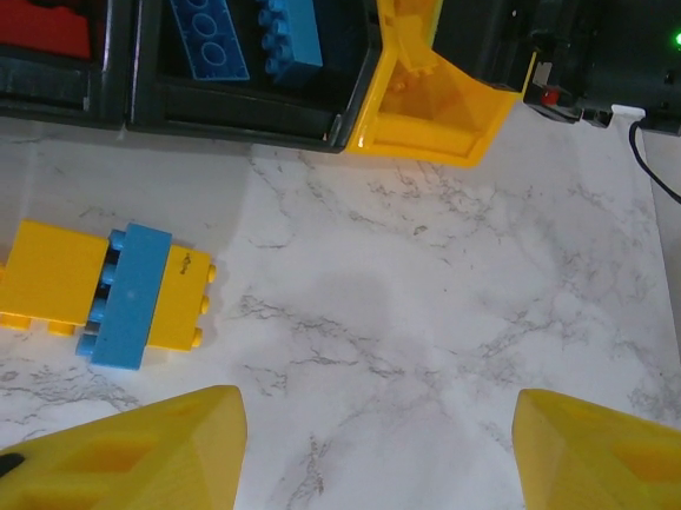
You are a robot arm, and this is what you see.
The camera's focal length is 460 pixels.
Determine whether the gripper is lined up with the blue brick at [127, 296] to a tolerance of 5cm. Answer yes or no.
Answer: No.
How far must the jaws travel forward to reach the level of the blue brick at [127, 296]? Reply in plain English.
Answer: 10cm or so.
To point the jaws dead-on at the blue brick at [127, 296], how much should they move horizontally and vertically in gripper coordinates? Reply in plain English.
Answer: You'd move 11cm to the left and 4cm down.
